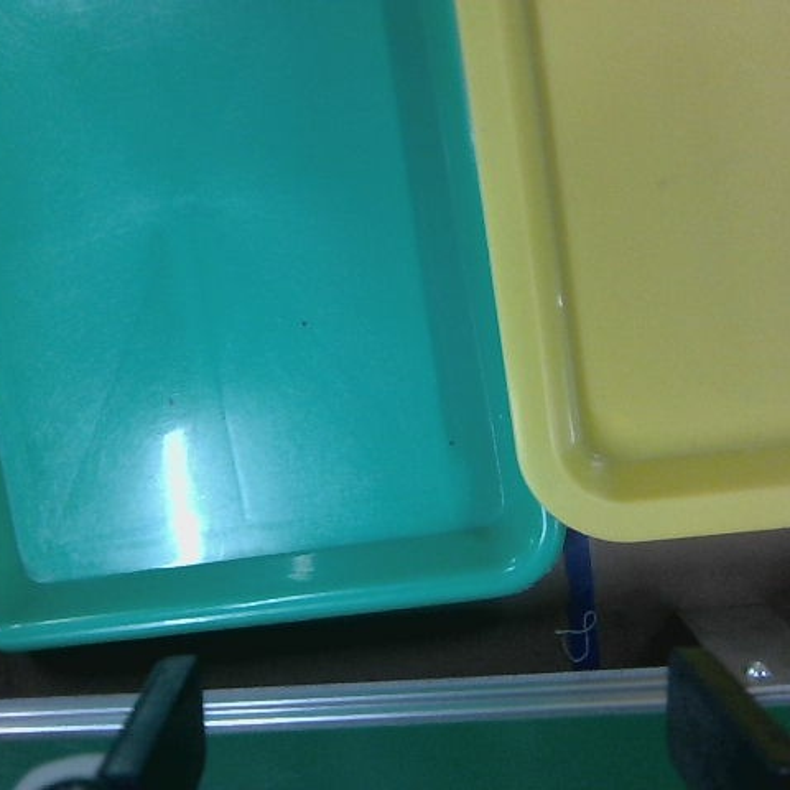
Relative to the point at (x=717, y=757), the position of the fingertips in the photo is higher.
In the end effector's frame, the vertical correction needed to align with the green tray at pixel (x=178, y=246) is 10.1 centimeters up.
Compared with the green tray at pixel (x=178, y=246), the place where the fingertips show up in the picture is lower.
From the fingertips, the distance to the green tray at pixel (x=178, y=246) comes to 20.9 centimeters.
